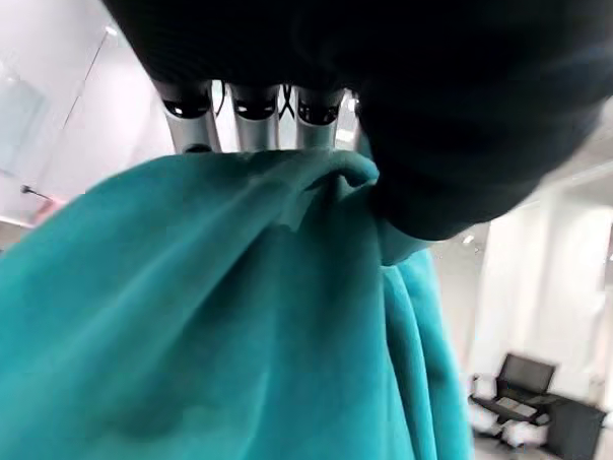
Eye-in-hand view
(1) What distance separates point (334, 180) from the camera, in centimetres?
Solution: I'd estimate 11.1 cm.
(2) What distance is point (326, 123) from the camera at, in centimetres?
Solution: Around 12.4 cm.
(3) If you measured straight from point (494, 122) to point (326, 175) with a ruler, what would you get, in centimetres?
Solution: About 5.4 cm.
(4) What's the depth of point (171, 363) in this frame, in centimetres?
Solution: Close to 7.2 cm.
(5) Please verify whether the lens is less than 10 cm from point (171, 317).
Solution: yes
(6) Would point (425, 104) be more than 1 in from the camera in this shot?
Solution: yes
